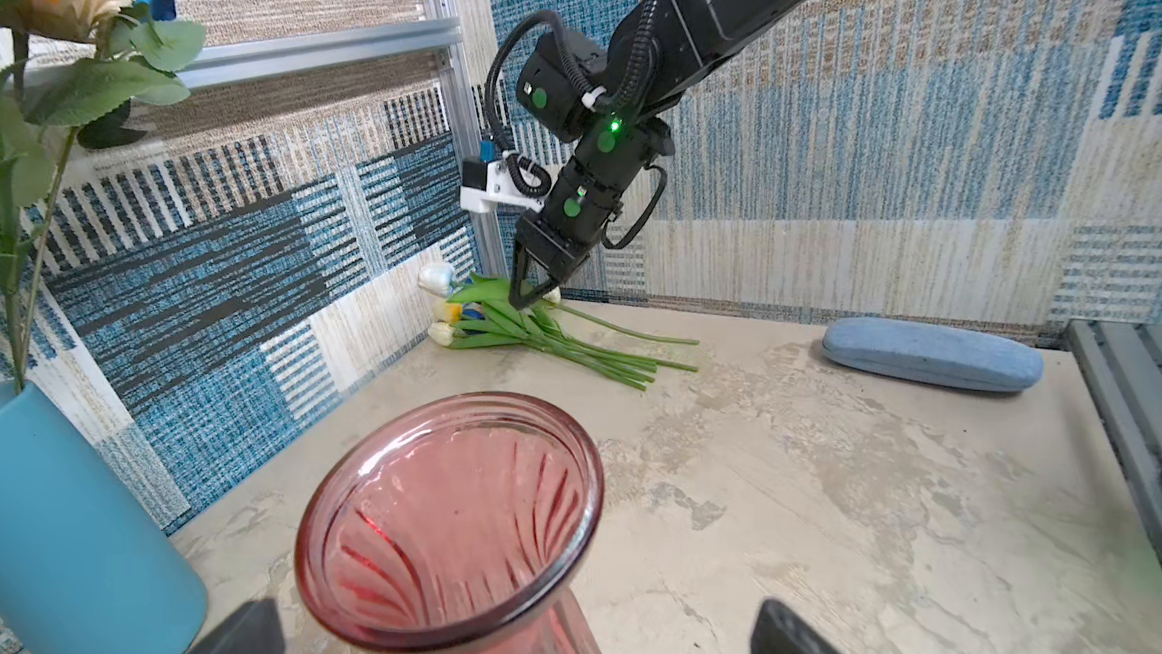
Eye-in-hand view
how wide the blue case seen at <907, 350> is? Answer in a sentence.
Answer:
It measures about 5.4 cm.
